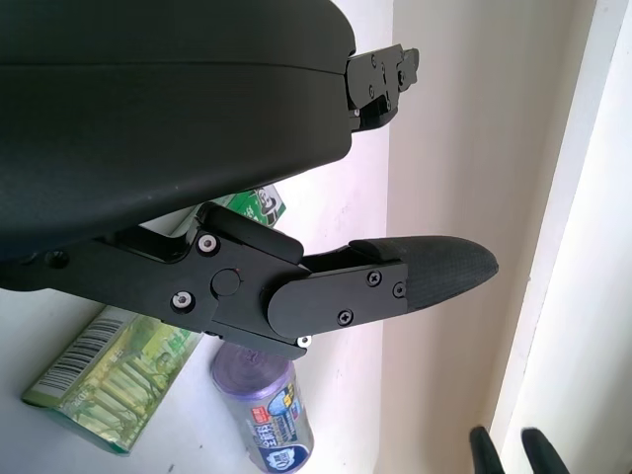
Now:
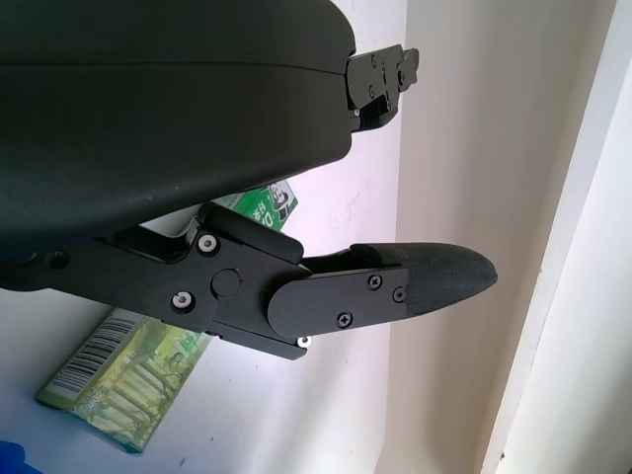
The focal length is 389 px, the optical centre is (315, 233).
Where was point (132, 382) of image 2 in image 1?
[119, 381]
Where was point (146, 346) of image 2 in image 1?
[133, 345]
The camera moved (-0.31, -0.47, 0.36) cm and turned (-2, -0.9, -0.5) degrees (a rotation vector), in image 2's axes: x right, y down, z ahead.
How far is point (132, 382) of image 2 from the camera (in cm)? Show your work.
In image 1: (119, 381)
Lens distortion: small
With the camera's turn undone = (119, 381) rotated by (2, 0.9, 0.5) degrees = (128, 363)
Parallax in y = 363 − 382 = -19 px
Pixels from centre = 363 − 233 = 130 px
Depth = (focal length × move down − pixels from centre × move ahead) ÷ parallax = (389 × (-0.47) − 130 × 0.36) ÷ (-19) = (-182.83 − 46.8) ÷ (-19) = -229.63 ÷ (-19) = 12.1 cm
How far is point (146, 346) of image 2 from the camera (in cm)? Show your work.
In image 1: (133, 345)
Lens distortion: small
With the camera's turn undone = (133, 345) rotated by (2, 0.9, 0.5) degrees = (141, 328)
Parallax in y = 328 − 346 = -18 px
Pixels from centre = 328 − 233 = 95 px
Depth = (focal length × move down − pixels from centre × move ahead) ÷ parallax = (389 × (-0.47) − 95 × 0.36) ÷ (-18) = (-182.83 − 34.2) ÷ (-18) = -217.03 ÷ (-18) = 12.1 cm
